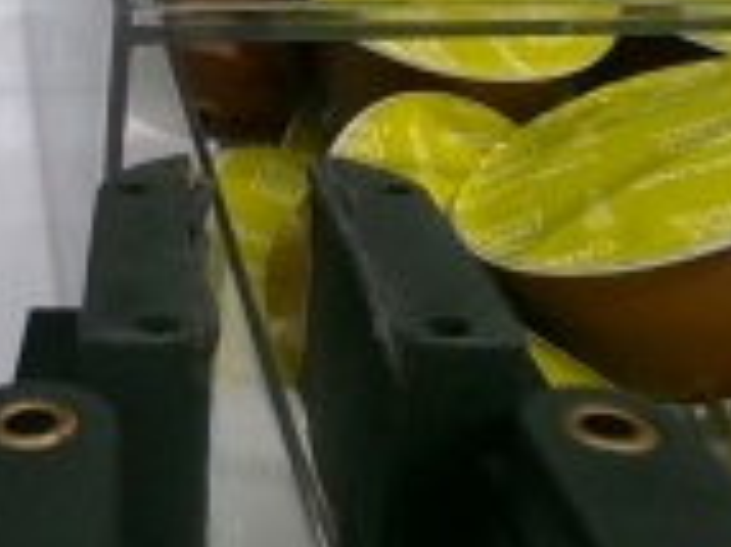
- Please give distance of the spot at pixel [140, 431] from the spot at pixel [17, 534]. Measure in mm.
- Approximately 21 mm
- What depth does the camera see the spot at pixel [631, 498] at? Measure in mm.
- Approximately 70 mm
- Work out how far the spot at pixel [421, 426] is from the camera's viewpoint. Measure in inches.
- Approximately 3.2 in
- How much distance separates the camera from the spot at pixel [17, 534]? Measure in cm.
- Approximately 6.1 cm
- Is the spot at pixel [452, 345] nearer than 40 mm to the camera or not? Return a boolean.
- False
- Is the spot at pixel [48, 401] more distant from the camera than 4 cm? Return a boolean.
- True
